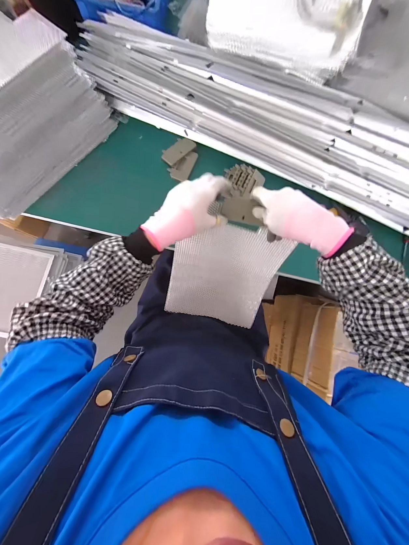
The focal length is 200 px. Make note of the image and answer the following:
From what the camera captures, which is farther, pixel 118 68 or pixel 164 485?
pixel 118 68

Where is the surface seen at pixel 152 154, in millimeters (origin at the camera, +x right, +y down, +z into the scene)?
(-161, -370, 627)

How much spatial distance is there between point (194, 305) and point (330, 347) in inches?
17.27

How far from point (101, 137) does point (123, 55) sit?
0.178 m

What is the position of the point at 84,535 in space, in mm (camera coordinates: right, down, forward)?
(-78, 172, 131)

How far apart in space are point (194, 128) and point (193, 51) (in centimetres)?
15.3

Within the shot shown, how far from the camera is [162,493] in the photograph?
15.2 cm

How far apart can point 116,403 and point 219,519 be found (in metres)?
0.129

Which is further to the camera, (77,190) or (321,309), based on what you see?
(321,309)

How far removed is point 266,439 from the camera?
0.201 m

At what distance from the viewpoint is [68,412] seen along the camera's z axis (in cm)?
19.4

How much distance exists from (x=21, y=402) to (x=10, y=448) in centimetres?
4.5

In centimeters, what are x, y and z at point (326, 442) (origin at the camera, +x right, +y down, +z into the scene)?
(12.4, 17.4, 20.5)

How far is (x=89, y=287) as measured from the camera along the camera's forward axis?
30.9 cm

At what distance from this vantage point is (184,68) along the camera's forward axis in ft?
1.497

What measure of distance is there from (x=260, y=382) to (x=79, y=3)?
0.886 meters

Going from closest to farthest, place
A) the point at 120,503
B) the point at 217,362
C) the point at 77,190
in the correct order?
the point at 120,503
the point at 217,362
the point at 77,190

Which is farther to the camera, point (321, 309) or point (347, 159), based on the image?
point (321, 309)

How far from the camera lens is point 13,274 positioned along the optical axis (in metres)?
0.843

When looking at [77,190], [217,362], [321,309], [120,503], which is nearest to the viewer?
[120,503]

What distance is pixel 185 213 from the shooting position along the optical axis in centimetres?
32.3

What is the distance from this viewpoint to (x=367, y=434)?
0.205 metres

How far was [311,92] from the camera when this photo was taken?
46.0cm
